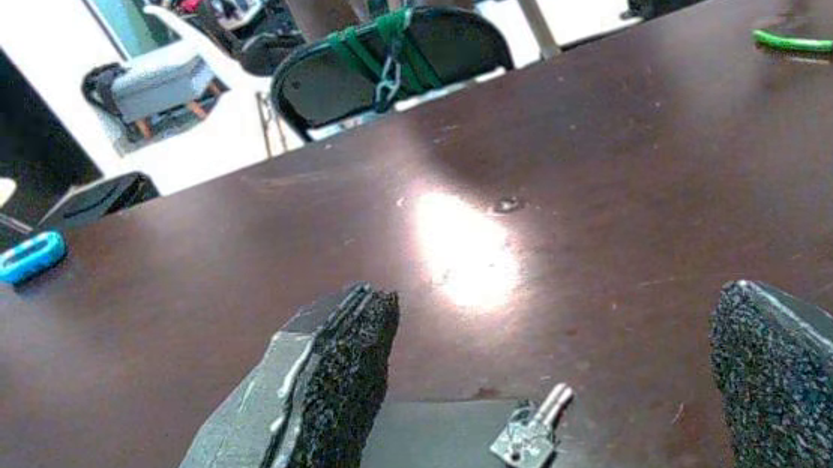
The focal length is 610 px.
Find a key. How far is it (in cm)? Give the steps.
Pixel: (526, 446)
Edges: (510, 465), (569, 387)
Span in pixels = √((569 − 510)² + (465 − 387)²) = 98 px
Physical span ≈ 5.2 cm
Distance from the camera = focal length × physical span ÷ span in pixels = 610 × 5.2 ÷ 98 = 32.4 cm
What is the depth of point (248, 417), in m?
0.072
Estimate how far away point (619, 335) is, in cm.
34.3
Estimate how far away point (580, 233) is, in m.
0.425
